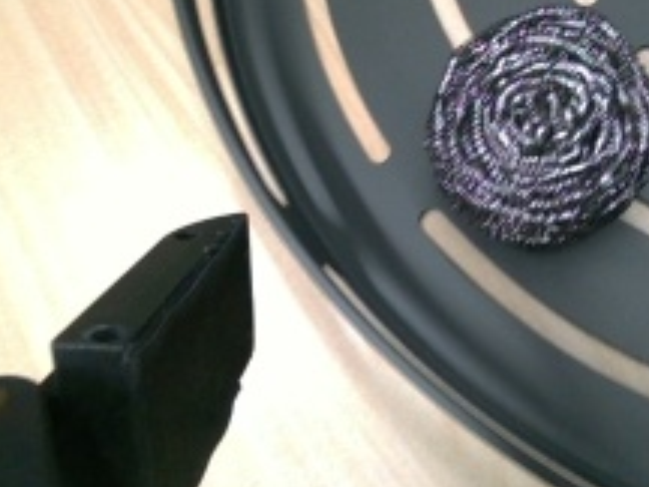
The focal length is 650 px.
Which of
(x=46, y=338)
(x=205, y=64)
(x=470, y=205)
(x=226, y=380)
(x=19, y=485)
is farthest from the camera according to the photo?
(x=46, y=338)

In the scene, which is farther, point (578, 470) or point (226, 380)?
point (578, 470)

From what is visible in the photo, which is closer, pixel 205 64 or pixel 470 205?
pixel 470 205

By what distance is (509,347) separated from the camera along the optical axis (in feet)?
0.58

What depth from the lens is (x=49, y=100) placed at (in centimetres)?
23.9

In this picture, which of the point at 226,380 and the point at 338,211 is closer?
the point at 226,380

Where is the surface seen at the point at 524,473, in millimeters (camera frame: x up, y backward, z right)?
(-62, -173, 54)

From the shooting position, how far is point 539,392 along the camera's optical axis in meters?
0.17

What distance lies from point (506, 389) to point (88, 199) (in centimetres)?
14.7

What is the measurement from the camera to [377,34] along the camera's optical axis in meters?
0.20

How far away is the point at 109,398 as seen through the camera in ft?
0.23

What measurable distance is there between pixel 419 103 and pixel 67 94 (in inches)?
4.88

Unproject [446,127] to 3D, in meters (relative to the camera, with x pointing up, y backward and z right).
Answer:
(0.029, -0.158, 0.030)

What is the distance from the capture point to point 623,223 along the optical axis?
0.569 ft

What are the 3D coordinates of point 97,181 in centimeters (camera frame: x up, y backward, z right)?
(2.1, -22.8, -7.4)

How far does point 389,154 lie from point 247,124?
4.6 cm

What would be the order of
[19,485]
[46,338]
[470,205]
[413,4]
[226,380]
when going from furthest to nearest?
[46,338] → [413,4] → [470,205] → [226,380] → [19,485]

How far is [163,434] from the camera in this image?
0.07m

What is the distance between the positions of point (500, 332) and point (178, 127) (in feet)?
0.40

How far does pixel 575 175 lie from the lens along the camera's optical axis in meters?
0.14

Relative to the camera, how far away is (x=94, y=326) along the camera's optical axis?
7.3cm

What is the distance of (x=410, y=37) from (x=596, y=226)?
0.292 feet

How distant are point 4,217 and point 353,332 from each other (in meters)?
0.13
